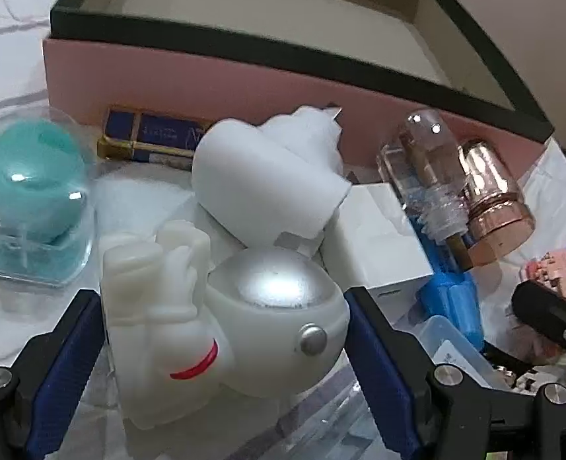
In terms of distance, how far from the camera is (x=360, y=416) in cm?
11.4

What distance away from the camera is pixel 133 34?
0.137 meters

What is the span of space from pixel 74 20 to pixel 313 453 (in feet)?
0.568

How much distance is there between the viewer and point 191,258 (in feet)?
0.318

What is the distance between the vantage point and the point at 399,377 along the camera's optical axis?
3.26 inches

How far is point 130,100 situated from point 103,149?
0.025 m

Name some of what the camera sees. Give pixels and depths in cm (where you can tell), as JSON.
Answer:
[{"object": "clutter", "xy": [380, 243], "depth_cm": 16.4}, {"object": "clear case", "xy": [27, 197]}]

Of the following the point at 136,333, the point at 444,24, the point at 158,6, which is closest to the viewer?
the point at 136,333

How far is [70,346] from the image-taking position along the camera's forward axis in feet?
0.271

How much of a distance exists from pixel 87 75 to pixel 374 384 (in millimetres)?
155

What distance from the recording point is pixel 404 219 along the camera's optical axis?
17.6cm

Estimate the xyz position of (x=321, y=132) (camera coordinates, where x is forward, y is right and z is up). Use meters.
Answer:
(0.151, 0.015, 0.036)

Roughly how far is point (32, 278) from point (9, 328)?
0.020 meters

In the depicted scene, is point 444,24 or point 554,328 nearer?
point 554,328

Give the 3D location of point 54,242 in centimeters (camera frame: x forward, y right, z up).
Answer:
(12.4, -7.7, -0.6)

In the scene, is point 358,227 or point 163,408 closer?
point 163,408

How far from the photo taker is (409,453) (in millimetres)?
70

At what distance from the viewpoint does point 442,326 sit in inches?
5.41
